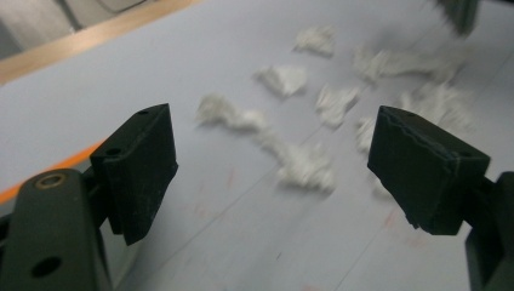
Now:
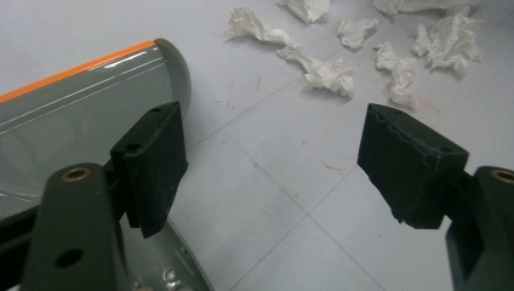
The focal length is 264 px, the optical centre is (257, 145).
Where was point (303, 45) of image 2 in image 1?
[280, 126]
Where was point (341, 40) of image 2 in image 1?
[320, 116]
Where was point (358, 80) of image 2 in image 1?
[339, 166]
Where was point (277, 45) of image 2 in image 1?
[250, 130]
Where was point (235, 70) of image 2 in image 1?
[206, 164]
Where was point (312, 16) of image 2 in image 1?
[289, 88]
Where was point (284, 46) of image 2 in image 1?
[258, 131]
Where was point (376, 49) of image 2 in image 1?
[358, 125]
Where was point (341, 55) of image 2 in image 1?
[319, 137]
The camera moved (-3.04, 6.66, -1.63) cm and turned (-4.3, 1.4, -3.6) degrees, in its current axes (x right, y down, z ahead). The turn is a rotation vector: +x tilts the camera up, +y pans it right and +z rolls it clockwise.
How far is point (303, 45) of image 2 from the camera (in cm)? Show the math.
Match in image 1: (280, 126)
Lens distortion: small
Corrected for the turn = (280, 126) rotated by (4.3, -1.4, 3.6) degrees = (275, 107)
Disparity in y = 107 − 45 = 62 px
Pixels from centre = 107 − 145 = -38 px
Depth = (focal length × move down − pixels from centre × move ahead) / disparity = (264 × 6.66 − (-38) × (-1.63)) / 62 = (1758.24 − 61.94) / 62 = 1696.3 / 62 = 27.4 cm
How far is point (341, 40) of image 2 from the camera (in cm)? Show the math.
Match in image 1: (320, 116)
Lens distortion: small
Corrected for the turn = (320, 116) rotated by (4.3, -1.4, 3.6) degrees = (316, 100)
Disparity in y = 100 − 40 = 60 px
Pixels from centre = 100 − 145 = -45 px
Depth = (focal length × move down − pixels from centre × move ahead) / disparity = (264 × 6.66 − (-45) × (-1.63)) / 60 = (1758.24 − 73.35) / 60 = 1684.89 / 60 = 28.1 cm
